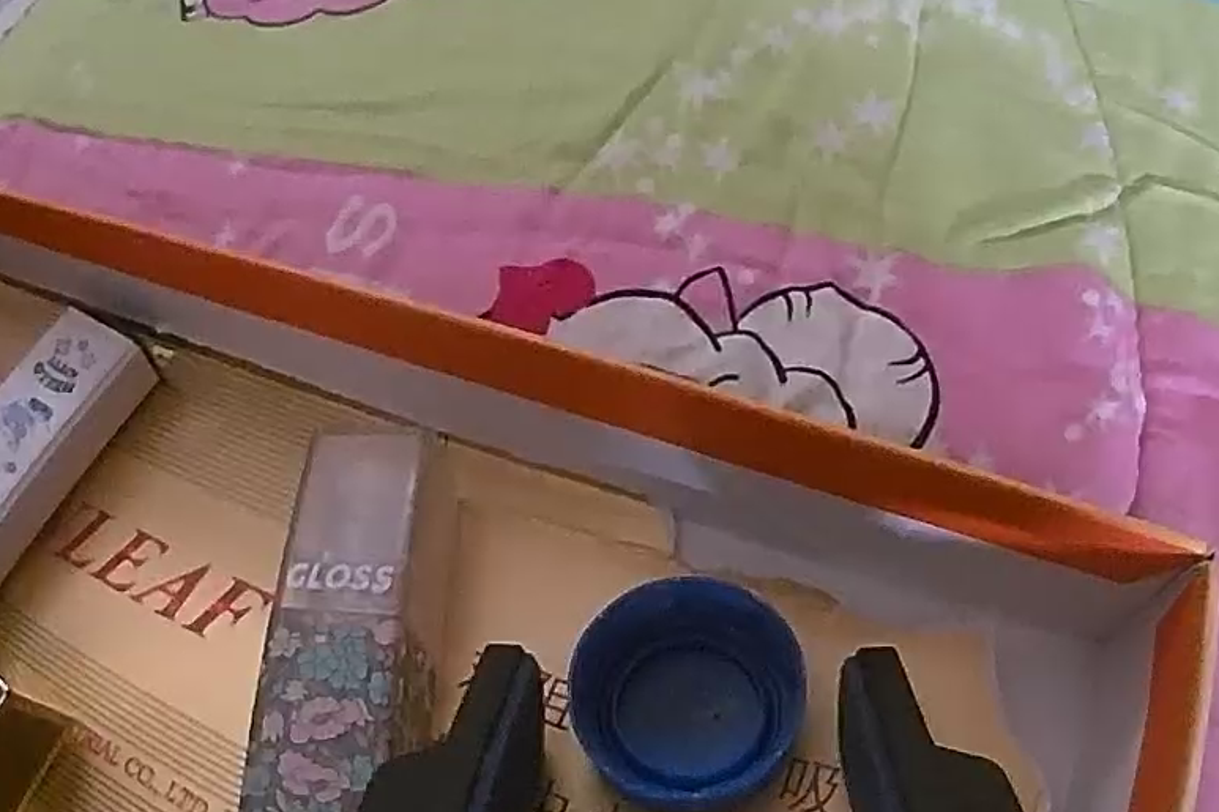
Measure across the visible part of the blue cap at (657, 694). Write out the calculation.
Physical span ≈ 3.0 cm
Edge pixels: (570, 694), (803, 694)
Span in the image = 803 - 570 = 233 px
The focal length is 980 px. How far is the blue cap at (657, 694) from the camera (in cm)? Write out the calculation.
Distance from the camera = focal length × physical span / span in the image = 980 × 3.0 / 233 = 12.6 cm
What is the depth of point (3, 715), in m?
0.108
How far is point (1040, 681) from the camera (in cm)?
12.4
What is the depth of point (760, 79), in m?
0.203
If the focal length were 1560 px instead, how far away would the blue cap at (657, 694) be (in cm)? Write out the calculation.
Distance from the camera = focal length × physical span / span in the image = 1560 × 3.0 / 233 = 20.1 cm
